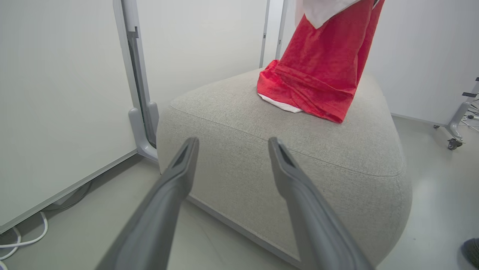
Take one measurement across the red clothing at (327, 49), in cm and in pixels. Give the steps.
Real span ≈ 14.4 cm
Edges: (292, 37), (364, 63)
Span in pixels = √((364 - 292)² + (63 - 37)²) = 77 px
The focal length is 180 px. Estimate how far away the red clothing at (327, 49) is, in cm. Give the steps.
Depth = focal length × real span / span in pixels = 180 × 14.4 / 77 = 33.7 cm
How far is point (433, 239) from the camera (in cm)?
51.0
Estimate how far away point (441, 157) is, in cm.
89.9
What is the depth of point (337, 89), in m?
0.343
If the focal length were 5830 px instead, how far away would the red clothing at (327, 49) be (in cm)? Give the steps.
Depth = focal length × real span / span in pixels = 5830 × 14.4 / 77 = 1090.3 cm
